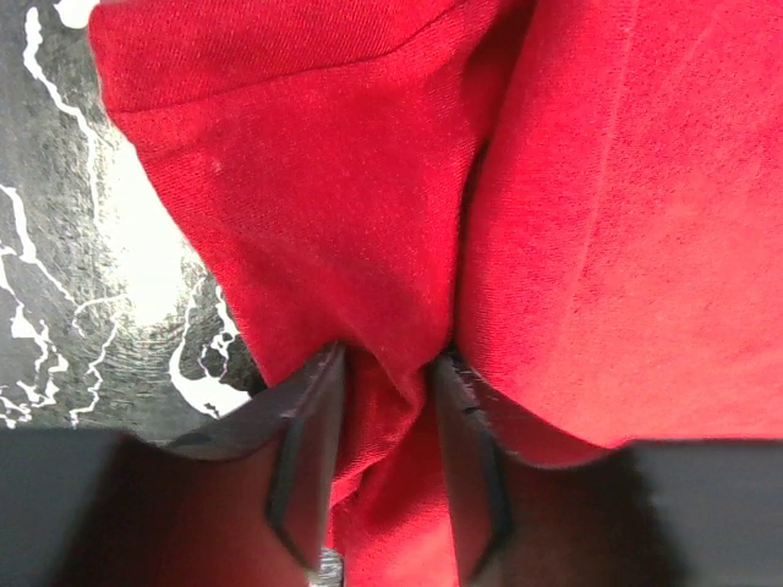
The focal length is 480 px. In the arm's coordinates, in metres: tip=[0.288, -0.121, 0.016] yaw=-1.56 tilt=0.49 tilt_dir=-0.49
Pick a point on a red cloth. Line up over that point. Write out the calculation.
Red cloth: pixel (602, 274)
Spot straight below the gripper: (387, 359)
Offset right in the picture: about 0.073 m
Offset up in the picture: about 0.022 m
Picture right, in the arm's axes = (cos(yaw), sin(yaw)) = (cos(-1.56), sin(-1.56)) = (0.011, -1.000)
Picture up, in the arm's axes = (-sin(yaw), cos(yaw)) = (1.000, 0.011)
Move = offset right * picture right + offset up * picture up = 0.073 * (0.011, -1.000) + 0.022 * (1.000, 0.011) = (0.023, -0.073) m
New position = tip + move = (0.288, -0.121) + (0.023, -0.073) = (0.311, -0.194) m
Length of the move = sqrt(0.023^2 + (-0.073)^2) = 0.077 m
Already lined up (within 0.02 m)? 0.077 >= 0.02, so no
